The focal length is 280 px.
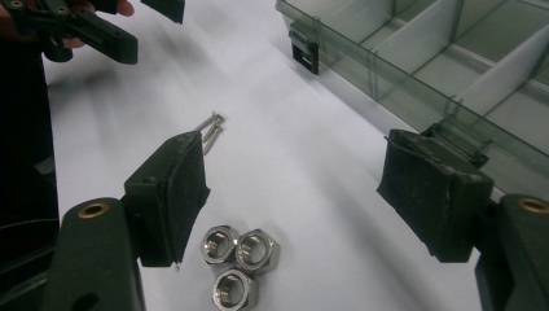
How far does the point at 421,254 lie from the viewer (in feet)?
0.42

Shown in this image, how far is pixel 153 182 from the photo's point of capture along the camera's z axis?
70mm

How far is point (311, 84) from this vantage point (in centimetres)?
20.2

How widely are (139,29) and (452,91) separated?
0.34m

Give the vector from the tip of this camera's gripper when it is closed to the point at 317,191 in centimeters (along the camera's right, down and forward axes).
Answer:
(1.6, 1.4, 4.7)

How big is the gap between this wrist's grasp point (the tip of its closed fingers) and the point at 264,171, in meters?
0.07

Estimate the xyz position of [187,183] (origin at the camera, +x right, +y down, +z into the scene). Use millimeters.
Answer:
(-26, 9, 85)

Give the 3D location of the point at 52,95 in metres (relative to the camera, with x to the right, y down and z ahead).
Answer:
(-0.265, -0.072, 0.333)

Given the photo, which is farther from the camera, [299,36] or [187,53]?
[187,53]

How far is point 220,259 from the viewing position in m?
0.15

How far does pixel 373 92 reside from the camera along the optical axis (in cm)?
16.9

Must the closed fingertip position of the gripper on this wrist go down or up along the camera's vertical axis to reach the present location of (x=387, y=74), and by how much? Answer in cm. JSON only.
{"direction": "up", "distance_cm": 4.7}

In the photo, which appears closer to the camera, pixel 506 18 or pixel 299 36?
pixel 506 18

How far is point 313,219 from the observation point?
15.2 centimetres

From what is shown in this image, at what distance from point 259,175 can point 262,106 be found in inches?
2.22

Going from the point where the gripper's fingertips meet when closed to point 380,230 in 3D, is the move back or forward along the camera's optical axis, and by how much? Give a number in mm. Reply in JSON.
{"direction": "forward", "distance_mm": 26}

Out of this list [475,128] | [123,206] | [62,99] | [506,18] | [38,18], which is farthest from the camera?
[62,99]

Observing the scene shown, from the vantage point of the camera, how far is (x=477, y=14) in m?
0.15

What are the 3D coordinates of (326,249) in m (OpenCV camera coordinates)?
(0.027, 0.048, 0.142)

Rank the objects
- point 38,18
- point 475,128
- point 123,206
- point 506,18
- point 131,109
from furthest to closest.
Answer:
point 131,109
point 38,18
point 506,18
point 475,128
point 123,206

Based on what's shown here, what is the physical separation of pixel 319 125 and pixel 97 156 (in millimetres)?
197

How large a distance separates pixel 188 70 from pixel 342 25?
148 mm

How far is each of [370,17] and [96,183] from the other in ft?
0.81

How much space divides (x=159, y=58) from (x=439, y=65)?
25.6 cm

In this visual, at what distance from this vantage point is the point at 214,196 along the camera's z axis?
18.2cm

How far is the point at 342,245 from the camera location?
5.54 inches

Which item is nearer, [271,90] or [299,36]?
[299,36]
